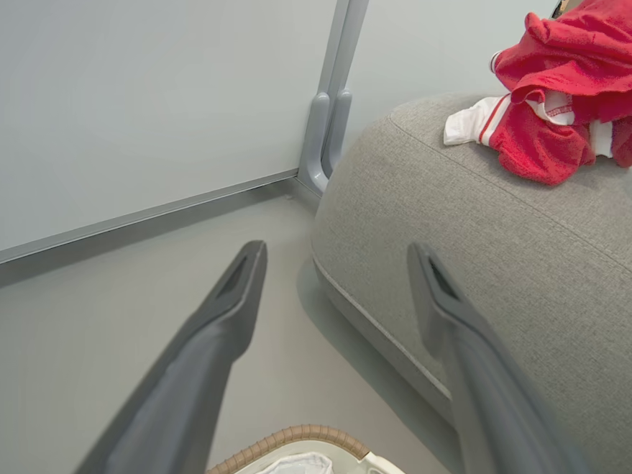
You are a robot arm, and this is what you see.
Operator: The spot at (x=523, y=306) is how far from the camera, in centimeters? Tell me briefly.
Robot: The spot at (x=523, y=306) sits 29.4 centimeters from the camera.
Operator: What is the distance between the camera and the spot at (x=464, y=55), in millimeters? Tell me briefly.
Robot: The spot at (x=464, y=55) sits 915 millimeters from the camera.
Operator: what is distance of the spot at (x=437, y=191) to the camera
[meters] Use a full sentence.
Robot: In this image, the depth of the spot at (x=437, y=191) is roughly 0.337 meters.
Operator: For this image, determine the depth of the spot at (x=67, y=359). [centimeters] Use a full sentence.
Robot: The estimated depth of the spot at (x=67, y=359) from the camera is 43.2 centimeters.
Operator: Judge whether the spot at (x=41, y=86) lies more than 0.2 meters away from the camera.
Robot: Yep
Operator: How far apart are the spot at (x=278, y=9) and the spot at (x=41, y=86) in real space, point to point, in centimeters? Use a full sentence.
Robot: The direct distance between the spot at (x=278, y=9) and the spot at (x=41, y=86) works out to 31.7 centimeters.
